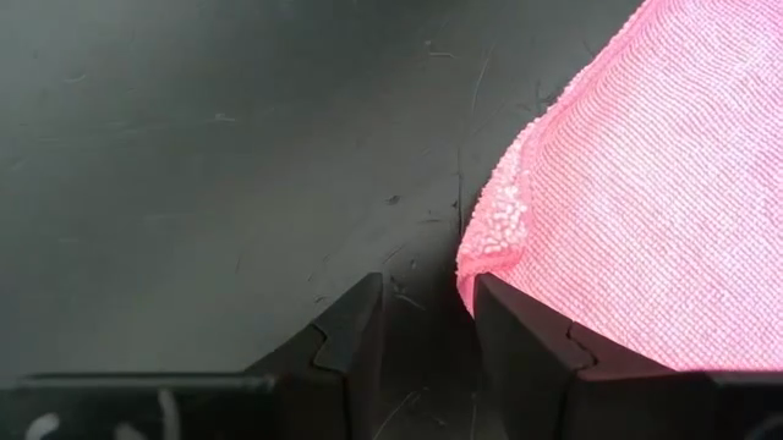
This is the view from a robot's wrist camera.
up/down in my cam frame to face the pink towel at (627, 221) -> up
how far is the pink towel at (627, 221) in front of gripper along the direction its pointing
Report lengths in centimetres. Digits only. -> 3.0
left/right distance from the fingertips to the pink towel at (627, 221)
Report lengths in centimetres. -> right by 6.9
